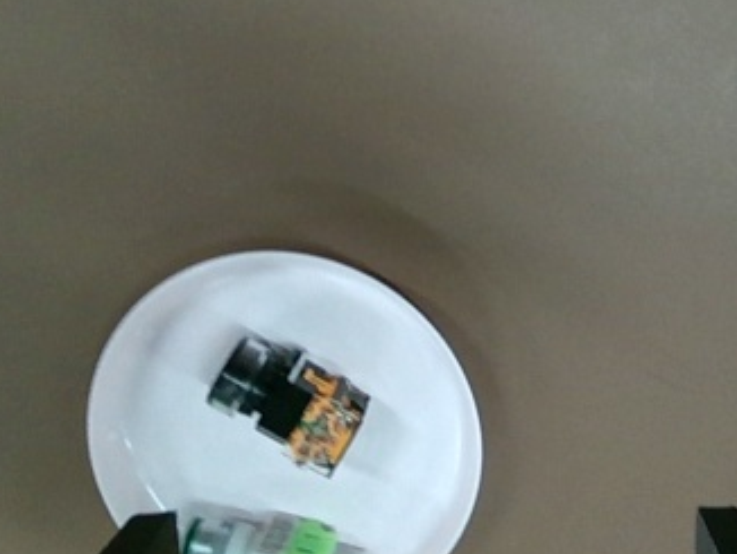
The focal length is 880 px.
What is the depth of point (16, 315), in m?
0.417
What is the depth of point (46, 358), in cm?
42.0
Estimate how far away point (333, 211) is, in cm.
39.9
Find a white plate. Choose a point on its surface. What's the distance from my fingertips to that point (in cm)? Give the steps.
Where the fingertips would meet: at (438, 525), depth ≈ 16.4 cm
White plate: at (396, 498), depth ≈ 41.9 cm
Ahead = object depth − fingertip depth = 41.9 − 16.4 = 25.5 cm
Right of the fingertips ≈ -3.7 cm
Down from the fingertips ≈ 8.0 cm
Total distance = √(ahead² + right² + down²) = √(25.5² + (-3.7)² + 8.0²) = 27.0 cm
